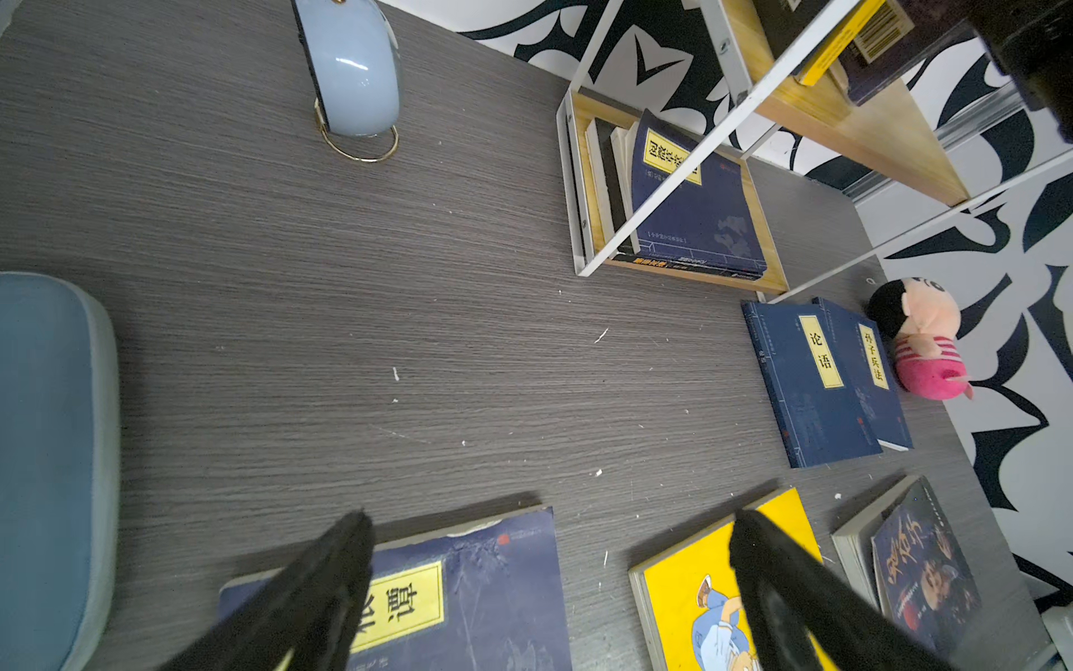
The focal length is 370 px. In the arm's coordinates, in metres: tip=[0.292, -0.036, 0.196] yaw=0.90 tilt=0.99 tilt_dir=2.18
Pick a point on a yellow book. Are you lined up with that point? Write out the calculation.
Yellow book: at (687, 595)
Where the gripper would land if it went straight down: (433, 529)
Offset right in the picture: about 0.197 m
Offset up in the picture: about -0.045 m
Picture right, in the arm's axes = (cos(yaw), sin(yaw)) = (cos(0.90), sin(0.90)) = (0.622, 0.783)
Picture up, in the arm's axes = (-sin(yaw), cos(yaw)) = (-0.783, 0.622)
Move = offset right * picture right + offset up * picture up = 0.197 * (0.622, 0.783) + (-0.045) * (-0.783, 0.622) = (0.158, 0.126) m
New position = tip + move = (0.292, -0.036) + (0.158, 0.126) = (0.450, 0.090) m
Distance to move = sqrt(0.158^2 + 0.126^2) = 0.202 m
Lined up (within 0.02 m)? 0.202 >= 0.02, so no
